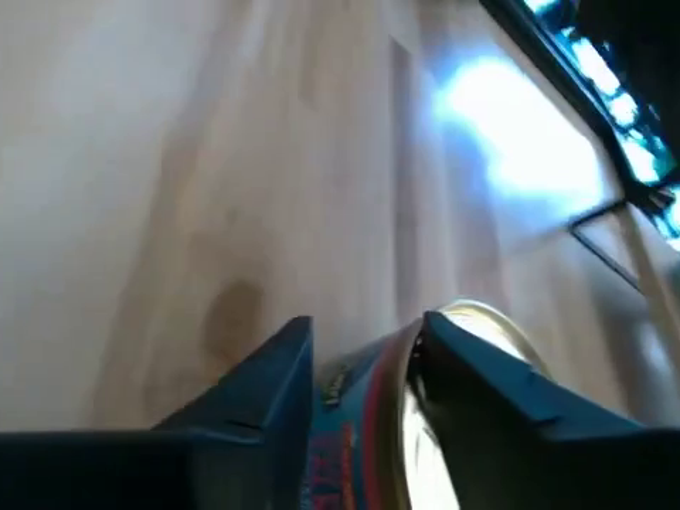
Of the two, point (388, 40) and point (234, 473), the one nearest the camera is point (234, 473).
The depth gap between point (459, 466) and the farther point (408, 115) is 15.1 centimetres.
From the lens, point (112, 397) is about 9.4 centimetres away.
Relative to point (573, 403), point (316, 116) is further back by 11.4 centimetres.
